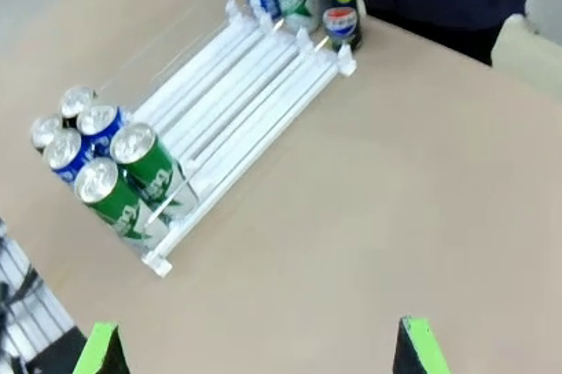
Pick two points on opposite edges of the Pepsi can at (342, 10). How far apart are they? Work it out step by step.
Physical size ~ 4.9 cm
Edge pixels: (320, 14), (357, 8)
Size in the image = sqrt((357 - 320)**2 + (14 - 8)**2) = 37 px
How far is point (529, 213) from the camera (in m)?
0.502
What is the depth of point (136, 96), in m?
0.749
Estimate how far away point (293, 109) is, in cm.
64.8
